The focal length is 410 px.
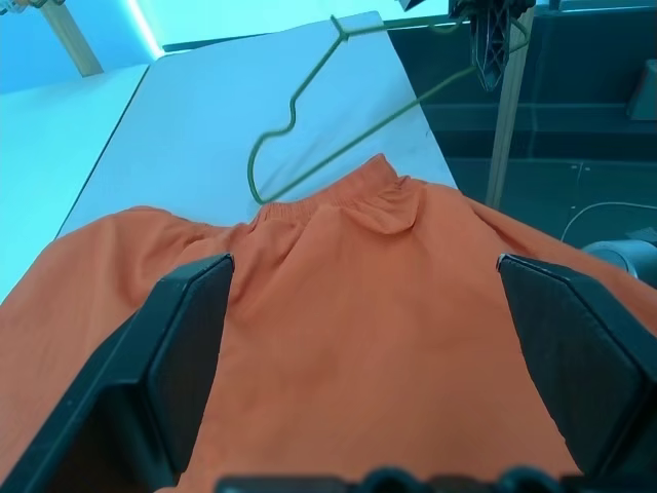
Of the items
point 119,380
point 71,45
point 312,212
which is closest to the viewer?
point 119,380

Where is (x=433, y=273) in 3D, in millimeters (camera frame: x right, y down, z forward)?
(67, 17, 252)

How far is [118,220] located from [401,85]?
320 millimetres

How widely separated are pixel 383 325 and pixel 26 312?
269 mm

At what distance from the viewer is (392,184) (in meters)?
0.317

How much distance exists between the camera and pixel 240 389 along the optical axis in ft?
0.763

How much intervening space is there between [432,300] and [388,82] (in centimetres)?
30.4

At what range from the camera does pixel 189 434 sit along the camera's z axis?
0.243 ft

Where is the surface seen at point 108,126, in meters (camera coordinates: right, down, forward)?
(-0.305, -0.169, 0.565)

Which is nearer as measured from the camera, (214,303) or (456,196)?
(214,303)

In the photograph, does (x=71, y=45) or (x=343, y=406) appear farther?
(x=71, y=45)

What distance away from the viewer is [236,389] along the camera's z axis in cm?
23.3

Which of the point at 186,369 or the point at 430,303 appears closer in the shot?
the point at 186,369

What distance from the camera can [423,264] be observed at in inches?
10.21

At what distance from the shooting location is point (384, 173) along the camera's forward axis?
316 millimetres

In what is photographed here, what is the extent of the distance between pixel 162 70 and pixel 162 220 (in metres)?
0.466

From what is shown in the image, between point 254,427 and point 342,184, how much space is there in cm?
18.5

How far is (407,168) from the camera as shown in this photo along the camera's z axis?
35.9 centimetres

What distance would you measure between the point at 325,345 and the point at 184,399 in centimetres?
17.5

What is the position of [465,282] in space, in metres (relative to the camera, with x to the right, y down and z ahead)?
(0.083, 0.022, 0.242)

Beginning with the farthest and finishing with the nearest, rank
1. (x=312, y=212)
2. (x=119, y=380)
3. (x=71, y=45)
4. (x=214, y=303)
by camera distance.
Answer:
(x=71, y=45) → (x=312, y=212) → (x=214, y=303) → (x=119, y=380)

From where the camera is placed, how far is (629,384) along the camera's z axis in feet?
0.200

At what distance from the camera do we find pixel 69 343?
28.0 cm
